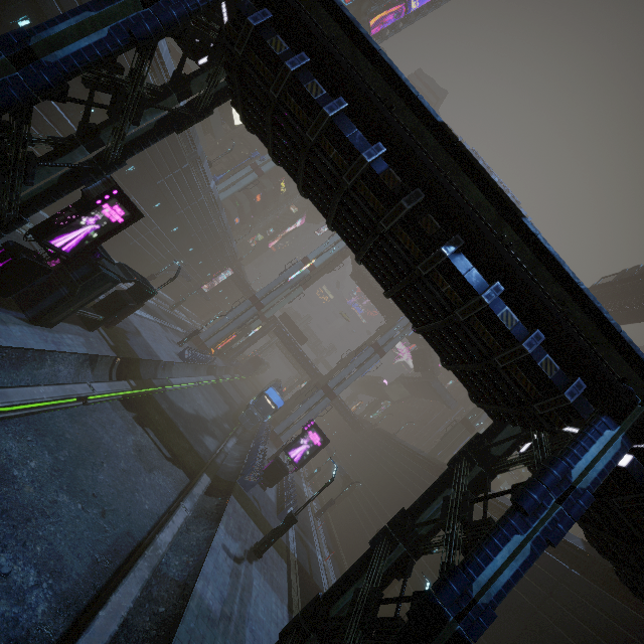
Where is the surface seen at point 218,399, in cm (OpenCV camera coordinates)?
(-1201, 908, 3750)

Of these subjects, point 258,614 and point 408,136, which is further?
point 258,614

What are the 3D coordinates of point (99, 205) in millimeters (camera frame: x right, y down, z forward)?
(-7701, -4015, 11125)

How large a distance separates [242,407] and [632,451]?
45.4 metres

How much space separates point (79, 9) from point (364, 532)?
39.6 metres

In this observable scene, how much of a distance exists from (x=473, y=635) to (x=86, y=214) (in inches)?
607

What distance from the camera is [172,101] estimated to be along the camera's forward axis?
31.6ft

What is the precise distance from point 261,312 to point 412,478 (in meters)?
33.2

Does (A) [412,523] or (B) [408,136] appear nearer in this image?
(B) [408,136]

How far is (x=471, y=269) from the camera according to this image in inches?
278

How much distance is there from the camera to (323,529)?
32.2 metres

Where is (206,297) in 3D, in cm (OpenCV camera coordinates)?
(-1981, -424, 5538)

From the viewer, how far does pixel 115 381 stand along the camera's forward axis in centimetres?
1642

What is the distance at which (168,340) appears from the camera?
3105cm

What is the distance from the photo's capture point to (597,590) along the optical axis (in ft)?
52.2

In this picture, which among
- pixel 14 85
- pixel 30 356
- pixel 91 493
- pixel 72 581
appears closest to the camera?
pixel 14 85

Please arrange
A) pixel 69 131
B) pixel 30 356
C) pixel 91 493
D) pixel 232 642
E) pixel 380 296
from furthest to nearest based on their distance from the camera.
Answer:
pixel 380 296
pixel 69 131
pixel 30 356
pixel 91 493
pixel 232 642

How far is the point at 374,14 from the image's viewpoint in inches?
1902

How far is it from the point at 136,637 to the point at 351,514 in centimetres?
3358

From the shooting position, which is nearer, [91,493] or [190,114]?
[190,114]

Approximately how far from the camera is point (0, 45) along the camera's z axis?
6445mm

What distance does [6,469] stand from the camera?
8953mm

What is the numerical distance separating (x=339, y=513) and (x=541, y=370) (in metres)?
40.6
